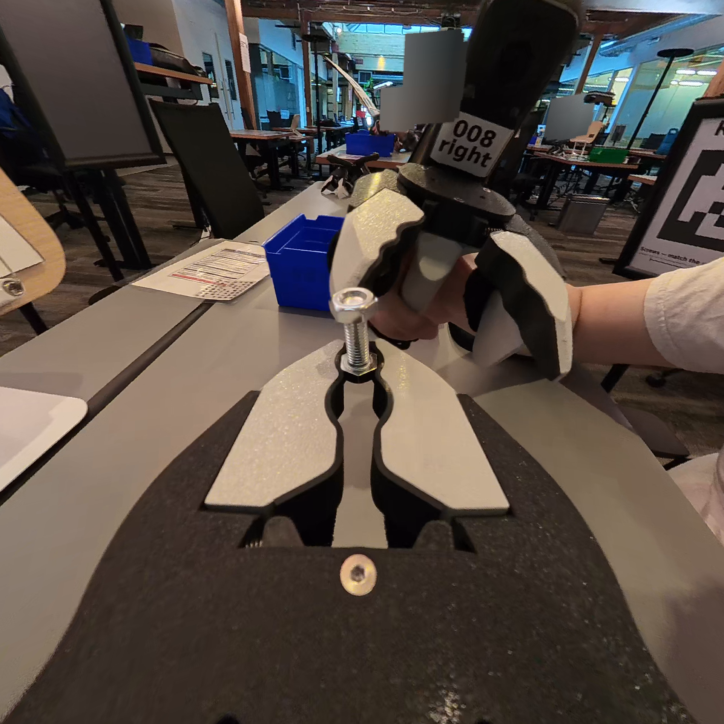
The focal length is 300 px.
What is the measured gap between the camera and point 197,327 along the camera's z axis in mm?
448

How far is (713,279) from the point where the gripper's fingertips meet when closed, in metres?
0.36

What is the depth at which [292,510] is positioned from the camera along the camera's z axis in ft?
0.21

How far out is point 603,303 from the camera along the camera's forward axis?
354mm

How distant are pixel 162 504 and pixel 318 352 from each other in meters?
0.07

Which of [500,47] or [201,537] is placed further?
[500,47]

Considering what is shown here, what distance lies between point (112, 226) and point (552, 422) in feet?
8.94

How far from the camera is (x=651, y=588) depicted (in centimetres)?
22.1

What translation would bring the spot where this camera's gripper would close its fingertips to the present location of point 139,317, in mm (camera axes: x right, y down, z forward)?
(-337, -60, 317)

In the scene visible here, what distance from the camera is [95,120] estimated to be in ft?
2.10

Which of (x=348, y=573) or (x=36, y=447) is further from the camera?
(x=36, y=447)

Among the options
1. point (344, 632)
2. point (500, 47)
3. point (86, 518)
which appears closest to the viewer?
point (344, 632)

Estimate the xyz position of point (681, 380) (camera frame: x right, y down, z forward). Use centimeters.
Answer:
(171.0, 9.8, 162.7)

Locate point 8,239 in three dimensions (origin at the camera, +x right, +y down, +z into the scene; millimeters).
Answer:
(-282, -98, 242)

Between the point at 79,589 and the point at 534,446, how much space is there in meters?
0.39

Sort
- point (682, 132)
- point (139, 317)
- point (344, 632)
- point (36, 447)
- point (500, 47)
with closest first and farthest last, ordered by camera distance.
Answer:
point (344, 632), point (500, 47), point (36, 447), point (139, 317), point (682, 132)

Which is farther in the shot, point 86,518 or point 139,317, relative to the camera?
point 139,317

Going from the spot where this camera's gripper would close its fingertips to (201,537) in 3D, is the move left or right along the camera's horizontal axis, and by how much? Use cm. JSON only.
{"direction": "left", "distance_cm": 2.9}

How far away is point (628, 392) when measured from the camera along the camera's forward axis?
59.96 inches

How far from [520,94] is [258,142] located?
4.92 meters

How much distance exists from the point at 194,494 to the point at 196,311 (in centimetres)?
48.9

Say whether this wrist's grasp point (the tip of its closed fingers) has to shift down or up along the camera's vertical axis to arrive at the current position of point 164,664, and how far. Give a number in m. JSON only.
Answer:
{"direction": "down", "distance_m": 0.048}

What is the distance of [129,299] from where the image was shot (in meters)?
0.50

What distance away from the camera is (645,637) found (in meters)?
0.20

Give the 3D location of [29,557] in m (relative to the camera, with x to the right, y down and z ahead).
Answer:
(-0.232, 0.136, 0.212)

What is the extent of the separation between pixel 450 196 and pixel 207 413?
30.1 centimetres

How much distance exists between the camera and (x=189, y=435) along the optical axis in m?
0.30
